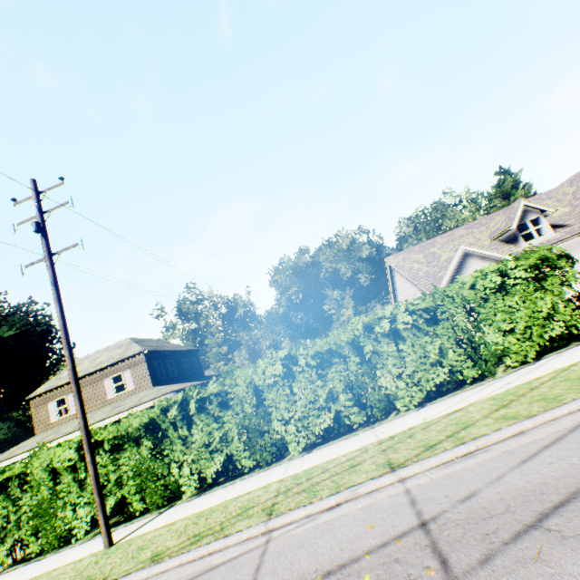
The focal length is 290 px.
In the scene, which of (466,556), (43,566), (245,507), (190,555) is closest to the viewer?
(466,556)

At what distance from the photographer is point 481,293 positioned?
9.27 m

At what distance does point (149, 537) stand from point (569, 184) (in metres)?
33.2

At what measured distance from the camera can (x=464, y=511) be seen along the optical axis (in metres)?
4.08

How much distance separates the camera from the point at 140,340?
89.0 feet

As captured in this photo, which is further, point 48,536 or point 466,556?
point 48,536

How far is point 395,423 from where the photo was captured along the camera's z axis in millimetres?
8281

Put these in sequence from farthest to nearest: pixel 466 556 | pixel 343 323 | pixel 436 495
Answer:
pixel 343 323 → pixel 436 495 → pixel 466 556

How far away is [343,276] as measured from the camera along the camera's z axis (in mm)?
64250

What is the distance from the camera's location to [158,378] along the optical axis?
78.2 feet

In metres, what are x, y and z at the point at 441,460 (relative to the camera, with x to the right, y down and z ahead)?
(2.89, 3.25, 5.52)

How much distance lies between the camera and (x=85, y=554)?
8.00m

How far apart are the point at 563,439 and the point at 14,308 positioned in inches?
1929

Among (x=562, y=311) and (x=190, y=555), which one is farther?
(x=562, y=311)

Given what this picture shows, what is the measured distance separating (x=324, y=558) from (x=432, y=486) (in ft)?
6.97

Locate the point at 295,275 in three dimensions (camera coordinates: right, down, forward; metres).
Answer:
(1.18, -2.82, 58.25)

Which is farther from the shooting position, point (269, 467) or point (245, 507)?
point (269, 467)

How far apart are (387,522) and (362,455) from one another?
259 centimetres

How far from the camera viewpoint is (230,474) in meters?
9.38

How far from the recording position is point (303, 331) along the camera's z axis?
56844 millimetres

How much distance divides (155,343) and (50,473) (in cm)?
1847

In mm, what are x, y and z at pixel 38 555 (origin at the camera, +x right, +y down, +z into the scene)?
(-8577, 9072, 9891)

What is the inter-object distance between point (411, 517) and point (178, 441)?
750cm
